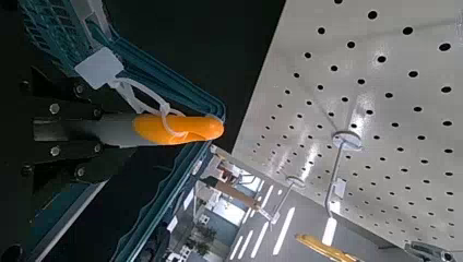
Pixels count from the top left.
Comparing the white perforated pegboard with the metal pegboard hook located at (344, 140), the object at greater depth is the metal pegboard hook.
